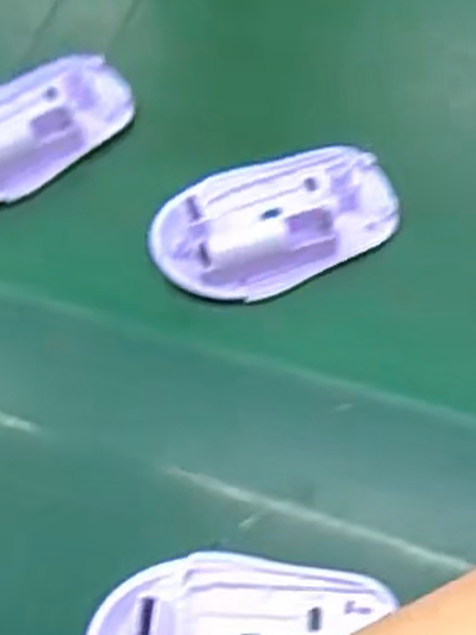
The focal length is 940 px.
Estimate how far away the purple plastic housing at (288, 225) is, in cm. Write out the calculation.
Edge pixels: (151, 261), (390, 182)
True size ~ 10.1 cm
Size in the image = sqrt((390 - 151)**2 + (261 - 182)**2) = 252 px
Depth = focal length * true size / size in the image = 940 * 10.1 / 252 = 37.7 cm
